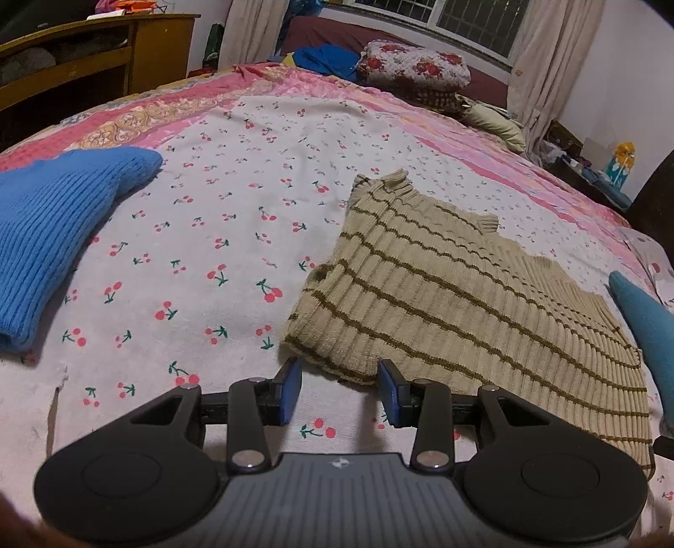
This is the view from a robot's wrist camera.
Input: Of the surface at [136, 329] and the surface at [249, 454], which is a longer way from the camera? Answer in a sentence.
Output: My answer is the surface at [136, 329].
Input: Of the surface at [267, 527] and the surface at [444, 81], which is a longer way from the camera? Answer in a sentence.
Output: My answer is the surface at [444, 81].
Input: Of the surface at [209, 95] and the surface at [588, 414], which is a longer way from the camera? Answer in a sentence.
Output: My answer is the surface at [209, 95].
